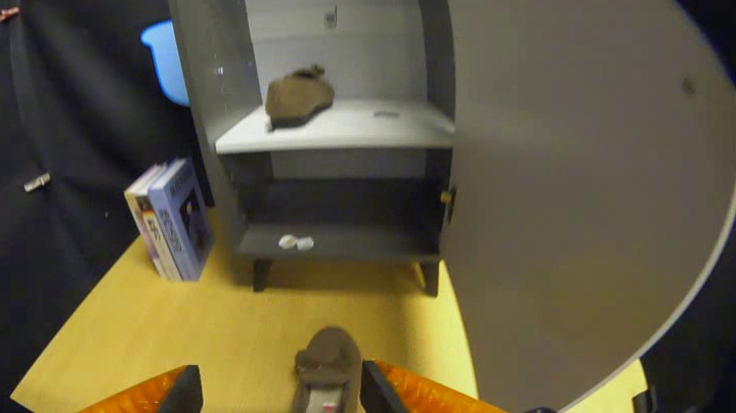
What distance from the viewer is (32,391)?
0.890ft

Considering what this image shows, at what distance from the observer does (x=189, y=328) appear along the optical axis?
0.480m

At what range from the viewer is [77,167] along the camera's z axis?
623mm

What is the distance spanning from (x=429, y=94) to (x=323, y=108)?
22.2 centimetres

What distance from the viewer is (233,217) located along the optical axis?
49.3cm

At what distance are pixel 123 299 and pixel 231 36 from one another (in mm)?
630

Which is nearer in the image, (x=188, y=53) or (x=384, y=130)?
(x=188, y=53)

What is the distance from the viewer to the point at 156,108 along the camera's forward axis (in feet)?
2.216

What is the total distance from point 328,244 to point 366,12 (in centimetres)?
51.4

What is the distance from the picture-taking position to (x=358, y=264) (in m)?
0.647

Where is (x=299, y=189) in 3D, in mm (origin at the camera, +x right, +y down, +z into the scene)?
(-144, -42, 702)

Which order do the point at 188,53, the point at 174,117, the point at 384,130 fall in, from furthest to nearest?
the point at 174,117 → the point at 384,130 → the point at 188,53

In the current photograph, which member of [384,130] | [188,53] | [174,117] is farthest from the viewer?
[174,117]

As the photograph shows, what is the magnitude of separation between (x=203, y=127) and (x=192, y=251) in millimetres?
330

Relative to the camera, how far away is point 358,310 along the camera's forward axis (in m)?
0.540

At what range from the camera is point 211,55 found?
395 millimetres

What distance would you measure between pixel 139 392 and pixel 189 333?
47.6 cm

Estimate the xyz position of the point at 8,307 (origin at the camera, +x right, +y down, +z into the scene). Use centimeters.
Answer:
(-79.9, 25.8, 39.3)

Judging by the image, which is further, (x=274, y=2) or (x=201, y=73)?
(x=274, y=2)

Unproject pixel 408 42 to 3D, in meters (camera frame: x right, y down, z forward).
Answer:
(0.103, -0.372, 0.595)

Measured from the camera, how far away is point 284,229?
22.27 inches

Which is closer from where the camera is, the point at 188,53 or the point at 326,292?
the point at 188,53

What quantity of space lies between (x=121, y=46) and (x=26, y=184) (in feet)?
1.533
